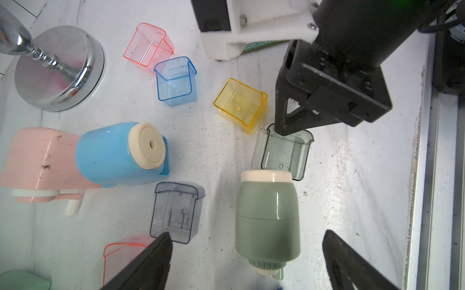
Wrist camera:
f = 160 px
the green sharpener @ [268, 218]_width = 51 millimetres
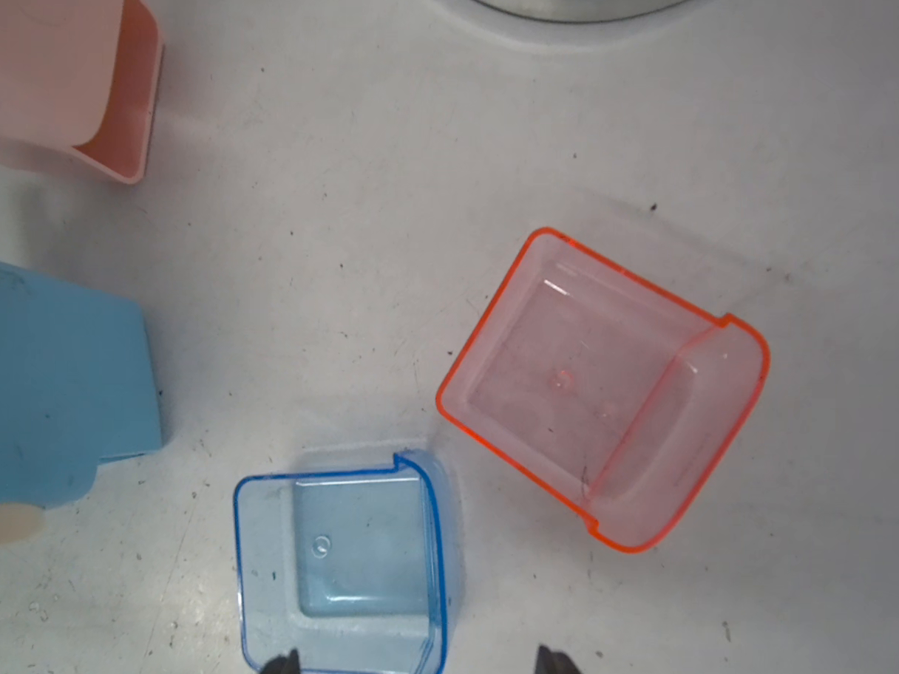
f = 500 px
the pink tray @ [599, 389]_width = 79 millimetres
